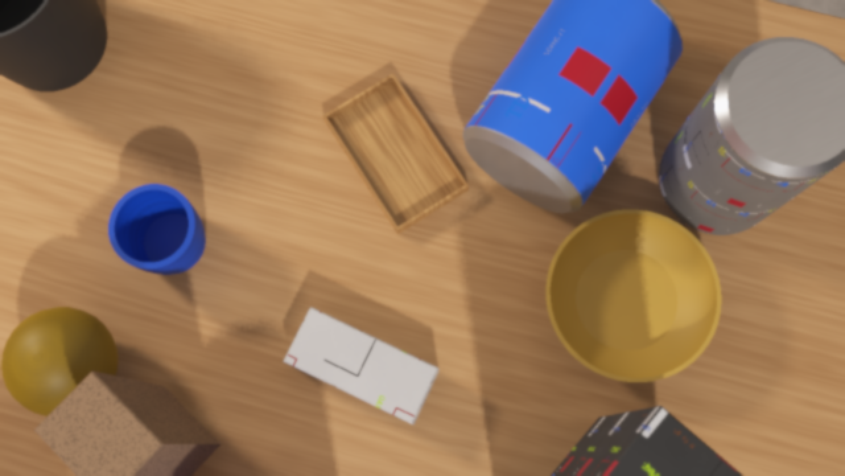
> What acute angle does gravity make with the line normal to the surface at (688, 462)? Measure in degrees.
0
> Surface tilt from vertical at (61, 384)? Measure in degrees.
53
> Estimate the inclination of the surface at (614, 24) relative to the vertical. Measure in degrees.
88
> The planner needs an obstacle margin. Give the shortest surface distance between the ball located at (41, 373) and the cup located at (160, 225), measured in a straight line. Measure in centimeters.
3
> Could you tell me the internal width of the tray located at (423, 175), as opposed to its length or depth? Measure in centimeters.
4
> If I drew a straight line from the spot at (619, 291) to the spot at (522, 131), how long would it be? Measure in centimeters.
11
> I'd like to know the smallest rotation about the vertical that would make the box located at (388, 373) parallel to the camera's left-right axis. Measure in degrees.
26
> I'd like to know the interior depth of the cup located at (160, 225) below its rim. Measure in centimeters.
4
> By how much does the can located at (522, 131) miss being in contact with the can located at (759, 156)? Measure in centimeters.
2
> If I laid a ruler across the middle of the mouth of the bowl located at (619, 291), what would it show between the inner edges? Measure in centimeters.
9
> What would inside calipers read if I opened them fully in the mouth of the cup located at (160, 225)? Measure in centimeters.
4
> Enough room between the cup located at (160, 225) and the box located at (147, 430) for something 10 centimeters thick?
No.
